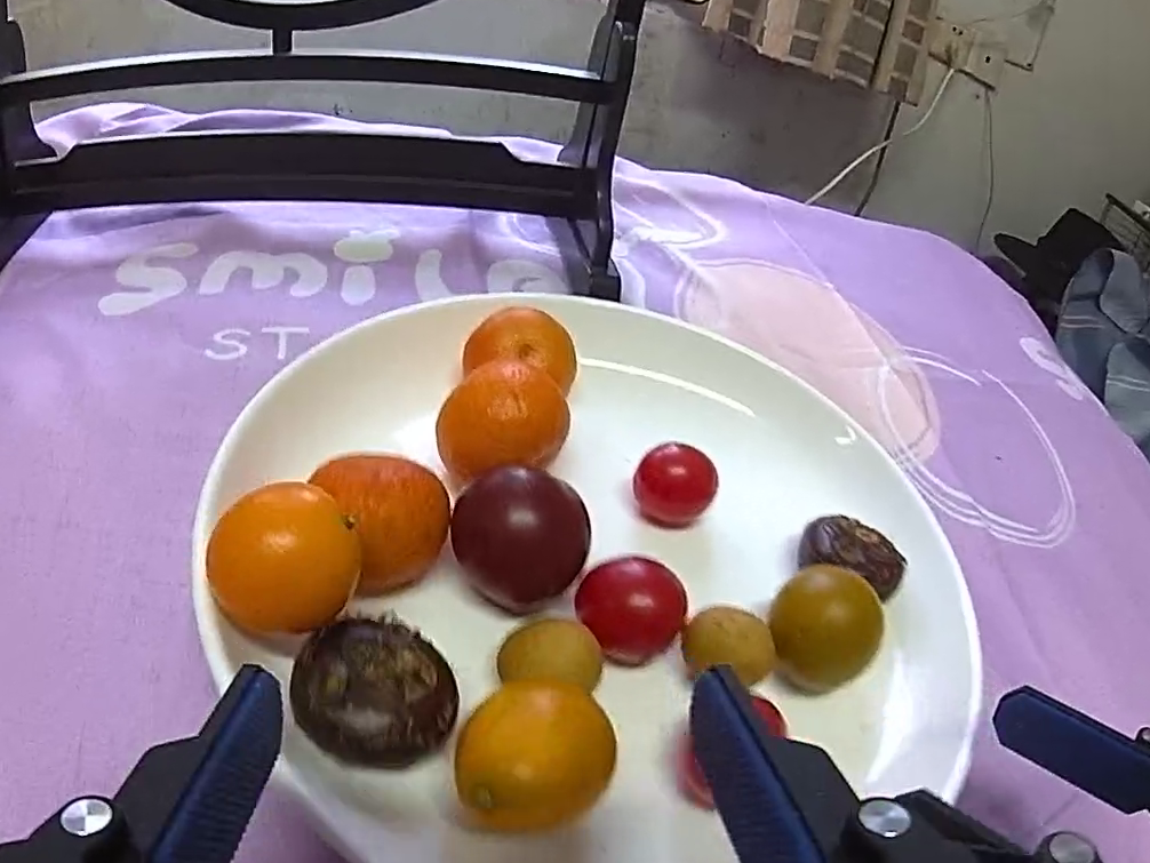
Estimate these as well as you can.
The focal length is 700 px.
Query: In this gripper camera view, is the dark plum narrow enough to fit between fingers that open to 2 centimetres?
a. Yes
b. No
Result: b
Query: Which direction, right or left, gets the dark plum over to the dark wooden stand at 289,172?
a. left
b. right
Result: a
Query: Getting the yellow-orange fruit at 535,754 to the dark wooden stand at 289,172 means moving it which way on screen, right or left?
a. left
b. right
Result: a
